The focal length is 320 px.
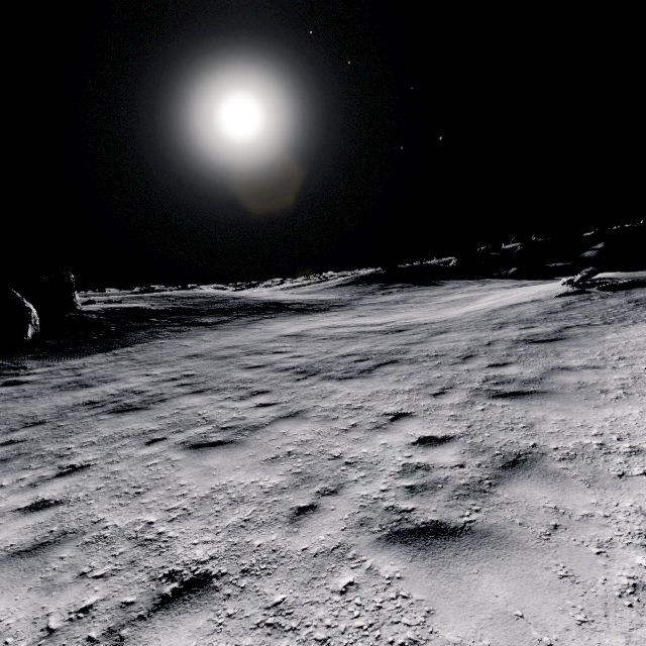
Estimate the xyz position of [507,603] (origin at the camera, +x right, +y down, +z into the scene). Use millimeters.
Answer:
(1378, 2095, 2416)

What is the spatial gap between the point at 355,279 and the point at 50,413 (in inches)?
1511

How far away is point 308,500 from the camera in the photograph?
13.0 feet

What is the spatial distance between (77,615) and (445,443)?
4.52 meters

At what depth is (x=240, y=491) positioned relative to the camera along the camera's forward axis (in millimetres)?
4336

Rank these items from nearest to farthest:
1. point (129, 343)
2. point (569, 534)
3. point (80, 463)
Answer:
1. point (569, 534)
2. point (80, 463)
3. point (129, 343)

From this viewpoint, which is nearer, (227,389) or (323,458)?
(323,458)

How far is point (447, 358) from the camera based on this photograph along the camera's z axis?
9.23m

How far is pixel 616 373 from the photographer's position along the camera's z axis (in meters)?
6.38

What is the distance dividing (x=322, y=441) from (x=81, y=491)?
147 inches

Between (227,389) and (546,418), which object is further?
(227,389)

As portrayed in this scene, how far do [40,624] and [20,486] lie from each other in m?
3.62

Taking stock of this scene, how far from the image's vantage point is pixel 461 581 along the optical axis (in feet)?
8.65

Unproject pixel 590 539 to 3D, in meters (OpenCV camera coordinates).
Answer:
(2.39, 1.93, 2.88)

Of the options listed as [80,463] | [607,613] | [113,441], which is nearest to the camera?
[607,613]

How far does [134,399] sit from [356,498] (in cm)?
822

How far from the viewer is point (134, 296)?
32375 millimetres

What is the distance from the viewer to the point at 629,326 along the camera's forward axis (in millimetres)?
9000

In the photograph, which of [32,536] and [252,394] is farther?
[252,394]

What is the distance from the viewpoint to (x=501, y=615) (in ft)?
7.66

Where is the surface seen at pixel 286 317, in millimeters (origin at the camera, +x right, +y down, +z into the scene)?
(-2586, -390, 22672)

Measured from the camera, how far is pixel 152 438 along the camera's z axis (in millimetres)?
6594

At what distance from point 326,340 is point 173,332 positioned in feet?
35.7
